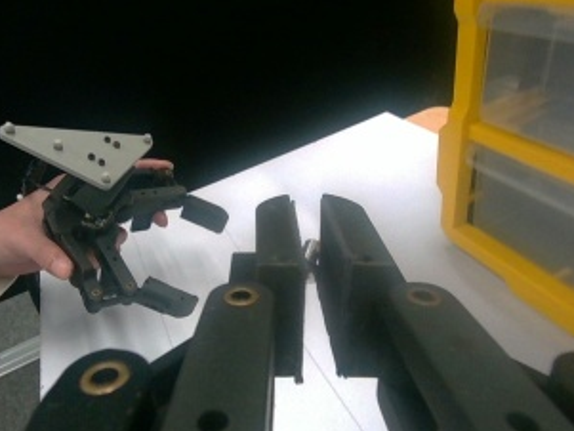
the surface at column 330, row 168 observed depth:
20.0 in
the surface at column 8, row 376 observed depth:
46.7 in
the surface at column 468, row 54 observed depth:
10.9 in
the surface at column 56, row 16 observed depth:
27.0 in
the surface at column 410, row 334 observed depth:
2.5 in
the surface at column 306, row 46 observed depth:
35.6 in
